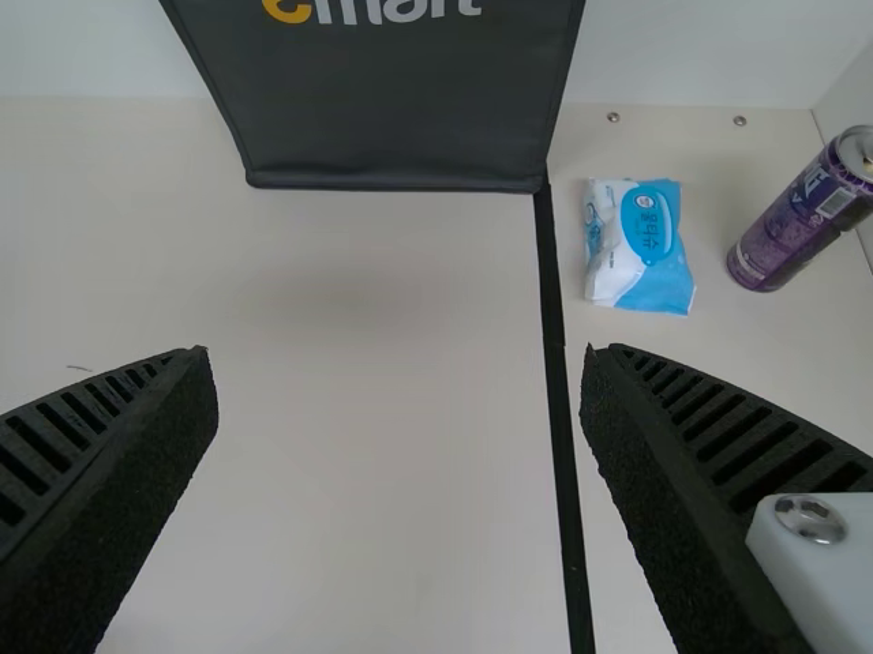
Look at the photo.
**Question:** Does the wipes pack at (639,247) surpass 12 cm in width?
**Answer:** no

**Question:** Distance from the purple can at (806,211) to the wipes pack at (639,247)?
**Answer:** The distance separating the wipes pack at (639,247) and the purple can at (806,211) is roughly 12.3 cm.

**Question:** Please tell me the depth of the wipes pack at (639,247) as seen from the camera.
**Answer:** Along the camera's viewing axis, the wipes pack at (639,247) is 45.3 cm out.

